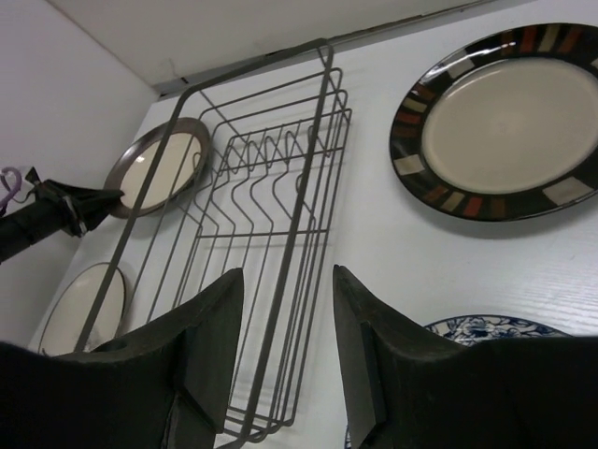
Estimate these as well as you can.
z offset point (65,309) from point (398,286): 27.8 centimetres
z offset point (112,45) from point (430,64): 31.9 centimetres
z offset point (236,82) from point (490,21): 25.8 centimetres
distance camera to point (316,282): 39.8 centimetres
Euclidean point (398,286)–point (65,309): 57.5 centimetres
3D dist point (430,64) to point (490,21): 8.0 centimetres
